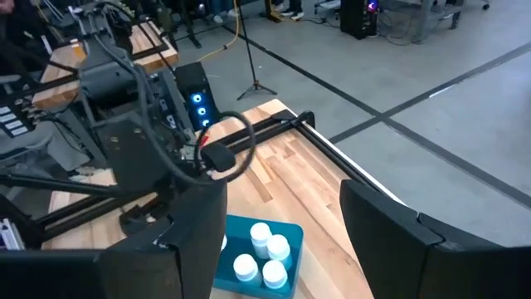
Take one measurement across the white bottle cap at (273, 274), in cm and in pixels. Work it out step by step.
True span ≈ 3.7 cm
Endpoints: (263, 274), (286, 274)
Apparent span = 286 - 263 = 23 px
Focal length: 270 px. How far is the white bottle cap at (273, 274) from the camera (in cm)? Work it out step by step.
Depth = focal length · true span / apparent span = 270 · 3.7 / 23 = 43.4 cm
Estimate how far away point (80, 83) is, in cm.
30.9
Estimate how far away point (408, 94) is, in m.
2.371
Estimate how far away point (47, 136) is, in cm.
154.9
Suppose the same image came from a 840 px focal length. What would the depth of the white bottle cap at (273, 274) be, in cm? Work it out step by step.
Depth = focal length · true span / apparent span = 840 · 3.7 / 23 = 135.1 cm
